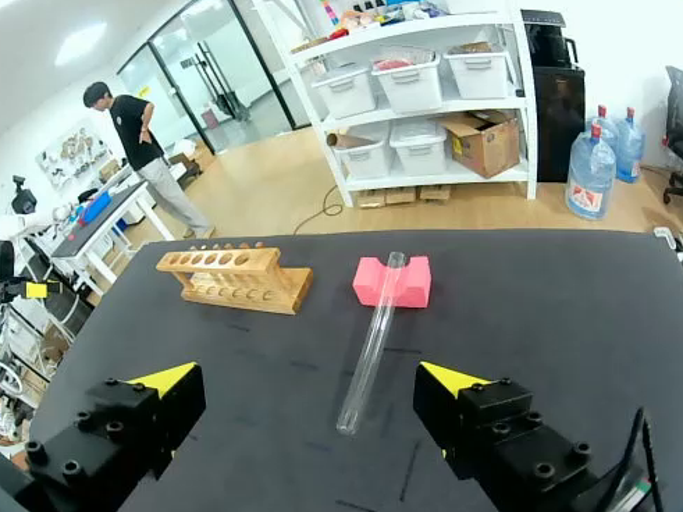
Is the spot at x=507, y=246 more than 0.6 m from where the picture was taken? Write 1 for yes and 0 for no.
0
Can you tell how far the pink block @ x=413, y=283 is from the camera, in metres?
0.296 m
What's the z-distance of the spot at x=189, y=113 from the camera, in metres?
3.722 m
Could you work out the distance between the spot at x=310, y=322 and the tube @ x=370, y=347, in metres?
0.092 m
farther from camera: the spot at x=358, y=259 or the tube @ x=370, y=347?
the spot at x=358, y=259
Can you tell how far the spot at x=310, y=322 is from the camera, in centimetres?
35.2 cm
